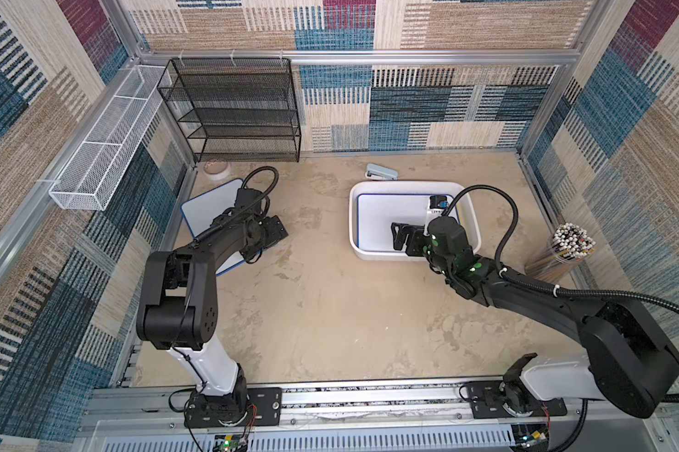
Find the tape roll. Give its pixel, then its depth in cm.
(213, 169), 119.2 cm
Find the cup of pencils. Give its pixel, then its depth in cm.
(568, 244), 78.9 cm
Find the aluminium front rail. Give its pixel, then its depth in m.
(350, 408), 0.758 m
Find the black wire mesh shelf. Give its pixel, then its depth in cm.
(228, 109), 111.8 cm
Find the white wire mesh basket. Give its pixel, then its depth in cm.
(89, 179), 71.6 cm
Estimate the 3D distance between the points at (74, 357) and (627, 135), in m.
1.325
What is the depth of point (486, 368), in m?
0.806
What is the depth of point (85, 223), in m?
0.764
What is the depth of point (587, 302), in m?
0.484
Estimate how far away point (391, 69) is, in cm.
103.0
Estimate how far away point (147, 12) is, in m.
0.871
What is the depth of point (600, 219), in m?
0.914
